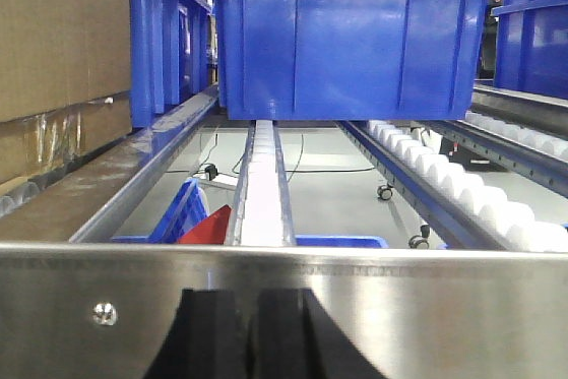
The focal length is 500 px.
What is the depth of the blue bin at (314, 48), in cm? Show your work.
True size ≈ 33.3 cm
Opposite edges: (219, 48), (478, 48)
Size in pixels = 478 − 219 = 259 px
Depth = focal length × true size / size in pixels = 500 × 33.3 / 259 = 64.3 cm
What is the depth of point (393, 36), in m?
0.646
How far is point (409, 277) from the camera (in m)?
0.192
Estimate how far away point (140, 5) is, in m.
0.596
